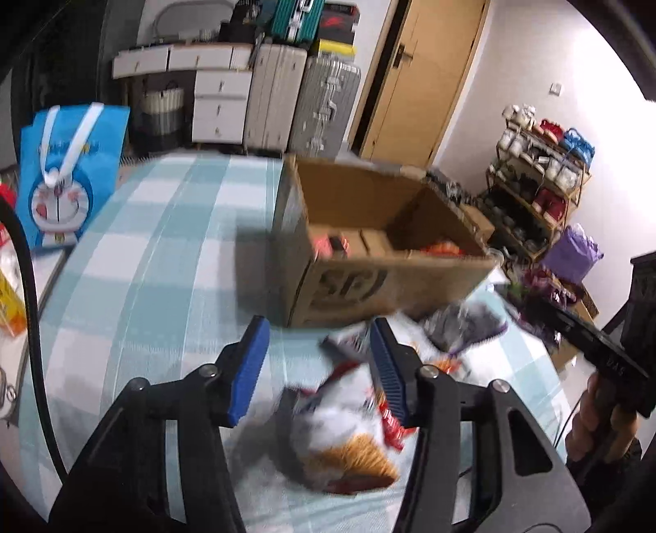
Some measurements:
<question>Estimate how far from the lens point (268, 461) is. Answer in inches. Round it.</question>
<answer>5 in</answer>
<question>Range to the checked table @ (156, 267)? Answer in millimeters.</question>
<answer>234 mm</answer>
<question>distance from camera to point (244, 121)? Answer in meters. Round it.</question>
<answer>1.37 m</answer>
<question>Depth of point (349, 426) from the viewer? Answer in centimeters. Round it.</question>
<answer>11 cm</answer>
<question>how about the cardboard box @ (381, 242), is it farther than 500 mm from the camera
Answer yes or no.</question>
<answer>no</answer>
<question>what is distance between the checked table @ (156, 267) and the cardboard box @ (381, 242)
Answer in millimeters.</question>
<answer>290 mm</answer>
